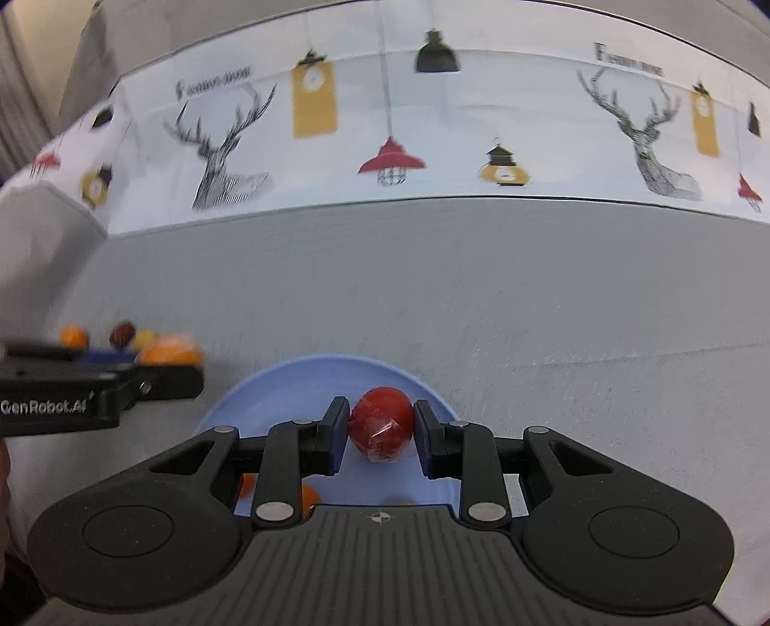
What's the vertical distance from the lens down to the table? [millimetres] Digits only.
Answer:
238
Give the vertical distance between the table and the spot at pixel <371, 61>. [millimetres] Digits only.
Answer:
120
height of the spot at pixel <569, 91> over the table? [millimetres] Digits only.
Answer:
86
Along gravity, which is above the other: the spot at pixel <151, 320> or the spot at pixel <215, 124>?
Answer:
spot at pixel <215, 124>
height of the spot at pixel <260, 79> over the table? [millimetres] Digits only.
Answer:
121
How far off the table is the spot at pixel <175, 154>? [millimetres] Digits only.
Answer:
50
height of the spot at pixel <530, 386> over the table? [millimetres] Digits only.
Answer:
0
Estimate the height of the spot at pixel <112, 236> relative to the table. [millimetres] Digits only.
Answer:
16
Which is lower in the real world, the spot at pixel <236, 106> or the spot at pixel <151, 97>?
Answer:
spot at pixel <236, 106>
